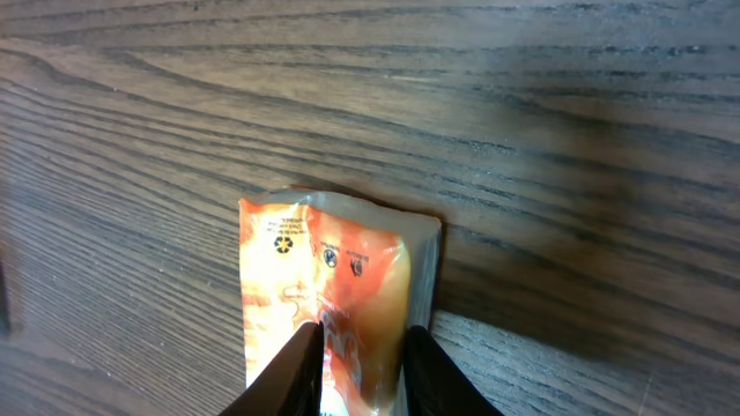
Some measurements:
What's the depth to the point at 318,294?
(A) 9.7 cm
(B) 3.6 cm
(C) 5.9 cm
(A)
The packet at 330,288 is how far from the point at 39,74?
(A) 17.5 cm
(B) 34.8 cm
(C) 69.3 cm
(A)
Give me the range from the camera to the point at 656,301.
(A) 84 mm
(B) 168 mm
(A)
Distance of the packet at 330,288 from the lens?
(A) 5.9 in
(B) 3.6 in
(B)
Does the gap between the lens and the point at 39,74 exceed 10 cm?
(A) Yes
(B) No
(A)
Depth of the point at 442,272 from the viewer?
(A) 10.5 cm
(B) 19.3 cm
(A)
